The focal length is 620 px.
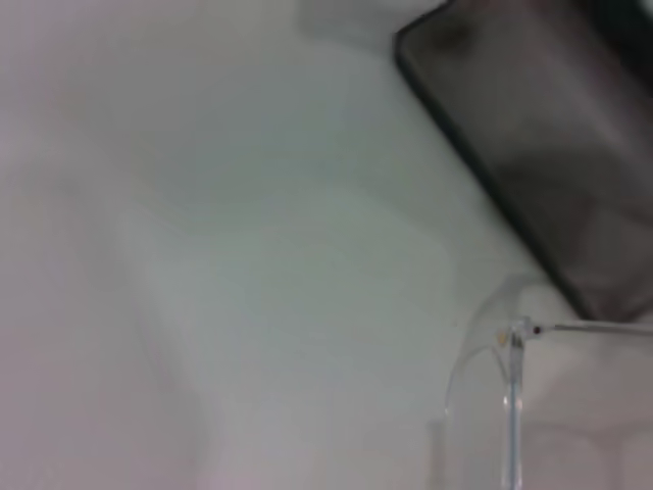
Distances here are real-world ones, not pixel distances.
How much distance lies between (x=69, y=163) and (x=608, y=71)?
0.823 ft

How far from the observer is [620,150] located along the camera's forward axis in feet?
0.91

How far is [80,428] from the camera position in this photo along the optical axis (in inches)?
10.57

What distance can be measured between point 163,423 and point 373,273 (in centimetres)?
11.2

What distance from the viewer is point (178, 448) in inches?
10.45

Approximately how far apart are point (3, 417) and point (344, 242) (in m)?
0.17

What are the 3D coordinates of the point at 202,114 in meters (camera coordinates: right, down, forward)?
(-0.062, -0.062, 0.292)

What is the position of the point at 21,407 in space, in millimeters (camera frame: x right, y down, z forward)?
(-135, 70, 271)

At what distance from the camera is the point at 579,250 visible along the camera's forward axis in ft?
0.89

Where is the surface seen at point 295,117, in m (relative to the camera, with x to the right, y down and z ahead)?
(-0.018, -0.060, 0.289)

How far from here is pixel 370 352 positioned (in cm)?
27.0

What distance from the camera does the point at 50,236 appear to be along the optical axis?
0.28m

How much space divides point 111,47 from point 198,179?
7.9 cm

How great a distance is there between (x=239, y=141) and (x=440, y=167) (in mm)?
94

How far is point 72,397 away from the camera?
0.889ft

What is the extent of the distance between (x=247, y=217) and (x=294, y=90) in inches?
2.54

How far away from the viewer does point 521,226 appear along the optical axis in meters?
0.28

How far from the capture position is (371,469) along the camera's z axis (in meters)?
0.26
